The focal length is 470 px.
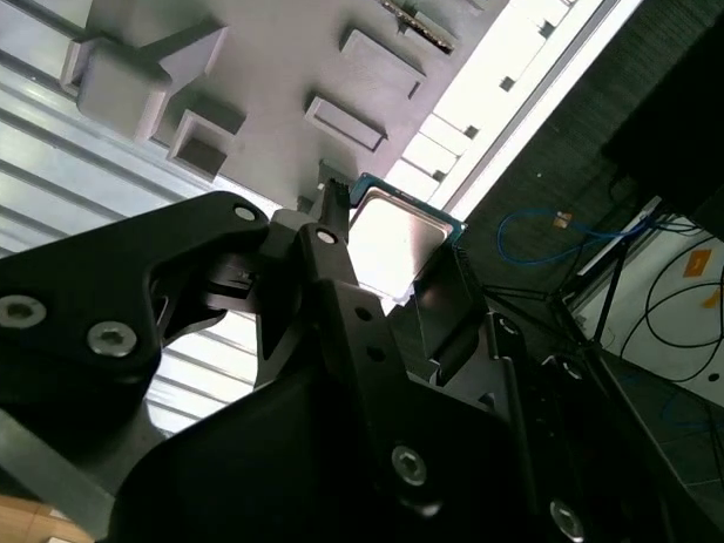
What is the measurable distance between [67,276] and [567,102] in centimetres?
131.6

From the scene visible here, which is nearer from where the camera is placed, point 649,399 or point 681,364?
point 681,364

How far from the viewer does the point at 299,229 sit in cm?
11.3

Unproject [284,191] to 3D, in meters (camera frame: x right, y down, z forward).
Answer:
(-0.059, -0.061, 0.354)

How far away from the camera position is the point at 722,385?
158.4cm

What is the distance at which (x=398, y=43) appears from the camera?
0.297 meters

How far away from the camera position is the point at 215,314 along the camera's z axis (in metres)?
0.107

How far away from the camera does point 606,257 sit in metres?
1.224

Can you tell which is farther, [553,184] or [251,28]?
[553,184]

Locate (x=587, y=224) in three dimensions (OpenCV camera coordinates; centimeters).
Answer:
(66.8, -13.9, 137.5)

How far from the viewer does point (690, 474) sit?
2103 mm

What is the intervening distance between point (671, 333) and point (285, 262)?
1.667 meters

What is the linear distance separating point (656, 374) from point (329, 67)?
1.670 metres

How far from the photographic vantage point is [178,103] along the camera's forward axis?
12.39 inches

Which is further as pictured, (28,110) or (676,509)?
(28,110)

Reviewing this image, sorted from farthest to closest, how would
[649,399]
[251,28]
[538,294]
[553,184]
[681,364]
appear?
[649,399], [681,364], [538,294], [553,184], [251,28]

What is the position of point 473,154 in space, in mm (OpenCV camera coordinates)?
(84, -89, 350)

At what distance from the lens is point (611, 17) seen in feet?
0.984

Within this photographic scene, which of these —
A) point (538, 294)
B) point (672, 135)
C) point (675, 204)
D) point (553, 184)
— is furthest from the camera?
point (538, 294)

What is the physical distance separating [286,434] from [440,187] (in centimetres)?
31.8

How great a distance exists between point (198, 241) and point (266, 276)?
2.0 cm

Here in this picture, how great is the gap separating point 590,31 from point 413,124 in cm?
13.0

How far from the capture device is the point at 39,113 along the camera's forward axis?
320 mm
